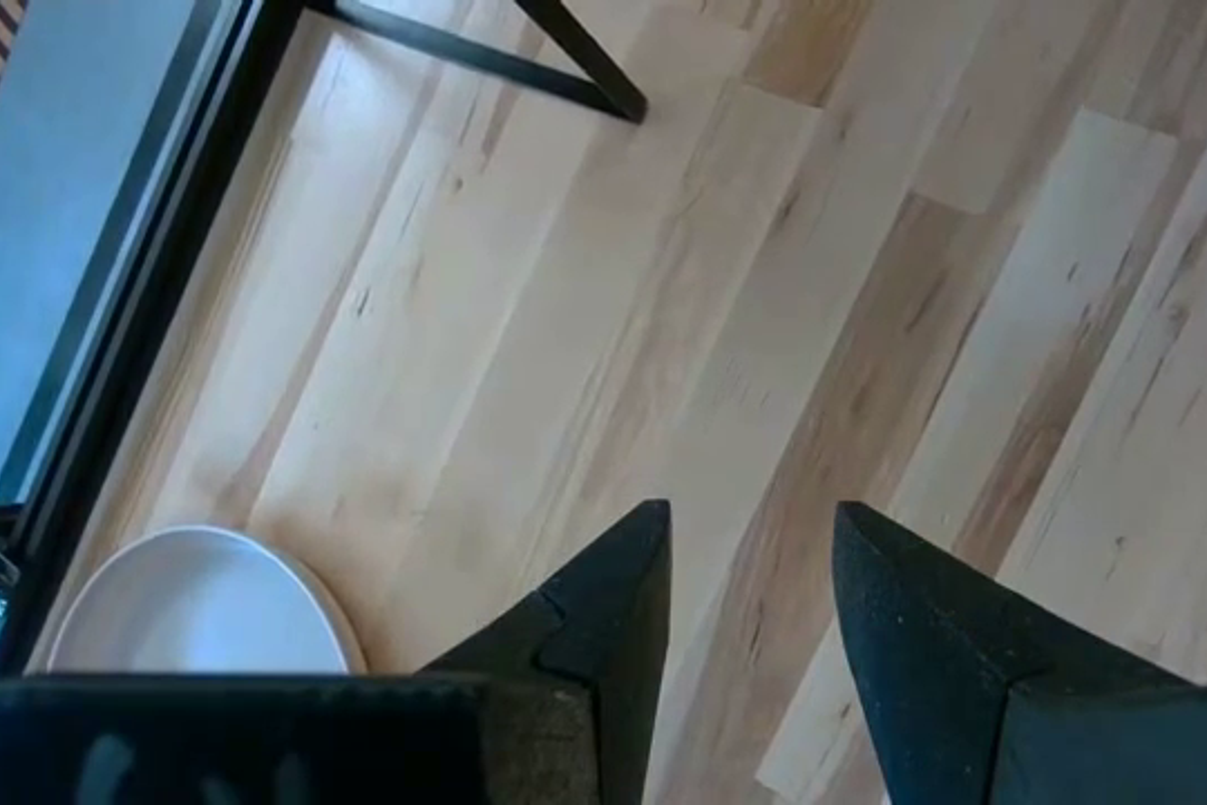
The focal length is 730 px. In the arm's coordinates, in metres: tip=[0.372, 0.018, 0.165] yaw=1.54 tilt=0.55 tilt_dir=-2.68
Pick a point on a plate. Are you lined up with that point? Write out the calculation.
Plate: pixel (202, 604)
Spot straight below the gripper: (853, 516)
Offset right in the picture ~ -0.318 m
Offset up in the picture ~ -0.044 m
Picture right, in the arm's axes = (cos(yaw), sin(yaw)) = (cos(1.54), sin(1.54)) = (0.031, 1.000)
Picture up, in the arm's axes = (-sin(yaw), cos(yaw)) = (-1.000, 0.031)
Move = offset right * picture right + offset up * picture up = -0.318 * (0.031, 1.000) + (-0.044) * (-1.000, 0.031) = (0.034, -0.319) m
Target = tip + move = (0.372, 0.018) + (0.034, -0.319) = (0.406, -0.301) m
Length of the move = sqrt(0.034**2 + (-0.319)**2) = 0.321 m
Lined up (within 0.02 m)? 0.321 >= 0.02, so no
